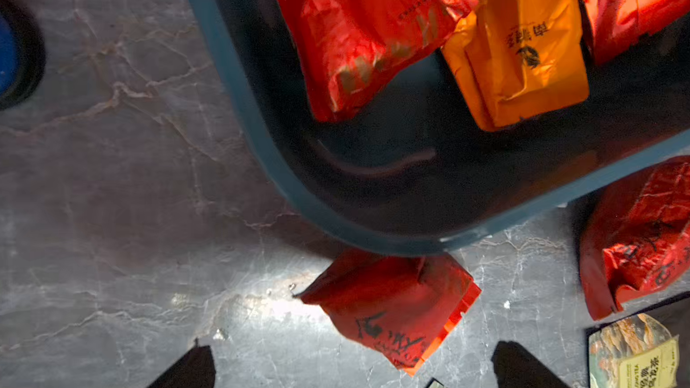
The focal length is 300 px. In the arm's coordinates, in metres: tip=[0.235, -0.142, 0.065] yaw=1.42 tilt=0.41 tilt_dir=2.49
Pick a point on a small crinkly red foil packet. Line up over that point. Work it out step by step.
Small crinkly red foil packet: at (392, 308)
Going straight down, the gripper lands at: (347, 333)
Offset right in the picture ≈ 0.015 m
Offset up in the picture ≈ 0.010 m
Picture right, in the arm's axes = (cos(yaw), sin(yaw)) = (cos(1.42), sin(1.42)) = (0.150, 0.989)
Picture up, in the arm's axes = (-sin(yaw), cos(yaw)) = (-0.989, 0.150)
Move = offset right · picture right + offset up · picture up = 0.015 · (0.150, 0.989) + 0.010 · (-0.989, 0.150) = (-0.008, 0.016) m
Goal = tip + move = (0.235, -0.142) + (-0.008, 0.016) = (0.227, -0.126) m
Length of the move = √((-0.008)² + 0.016²) = 0.018 m
Lined up before moving (within 0.02 m)? 0.018 < 0.02, so yes
